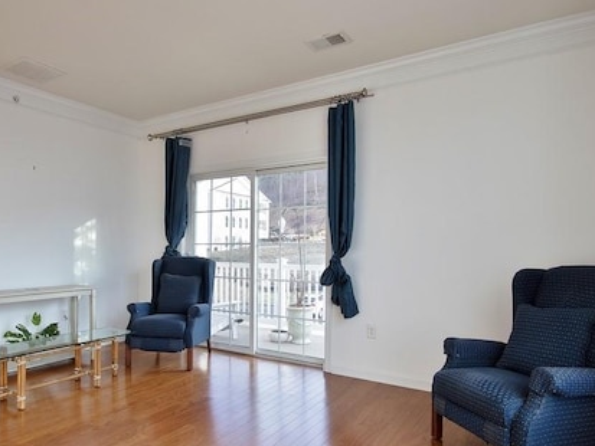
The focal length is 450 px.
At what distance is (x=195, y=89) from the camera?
454 centimetres

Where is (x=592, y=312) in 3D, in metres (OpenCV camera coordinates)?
(1.60, 0.50, 2.69)

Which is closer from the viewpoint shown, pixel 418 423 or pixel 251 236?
pixel 418 423

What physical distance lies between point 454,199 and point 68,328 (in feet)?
13.1

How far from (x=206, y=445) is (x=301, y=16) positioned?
9.40 feet

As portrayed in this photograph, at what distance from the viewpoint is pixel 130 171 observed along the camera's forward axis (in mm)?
5464

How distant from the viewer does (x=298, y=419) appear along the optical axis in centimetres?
304

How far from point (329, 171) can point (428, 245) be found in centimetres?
108

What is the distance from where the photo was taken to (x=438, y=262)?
3805mm

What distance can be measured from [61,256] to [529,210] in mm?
4356

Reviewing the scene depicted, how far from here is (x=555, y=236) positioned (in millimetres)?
3429

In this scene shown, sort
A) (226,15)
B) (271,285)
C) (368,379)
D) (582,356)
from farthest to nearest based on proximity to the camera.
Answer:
(271,285) → (368,379) → (226,15) → (582,356)

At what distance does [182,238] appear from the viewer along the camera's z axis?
5222 mm

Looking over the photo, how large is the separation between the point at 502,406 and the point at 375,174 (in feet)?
7.49

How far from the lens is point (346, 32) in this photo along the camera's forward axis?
3.47m

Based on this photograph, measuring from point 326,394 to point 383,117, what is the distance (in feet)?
7.88

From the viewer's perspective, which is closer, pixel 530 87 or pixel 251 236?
pixel 530 87

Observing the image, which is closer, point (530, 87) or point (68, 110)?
point (530, 87)

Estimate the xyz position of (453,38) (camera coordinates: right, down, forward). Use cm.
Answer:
(114, -138, 366)

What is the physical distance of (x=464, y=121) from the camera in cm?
379

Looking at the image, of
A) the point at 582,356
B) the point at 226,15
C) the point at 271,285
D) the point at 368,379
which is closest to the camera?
the point at 582,356

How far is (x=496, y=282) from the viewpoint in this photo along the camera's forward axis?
3588 mm

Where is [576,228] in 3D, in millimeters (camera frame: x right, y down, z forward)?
(1890, 47, 3376)
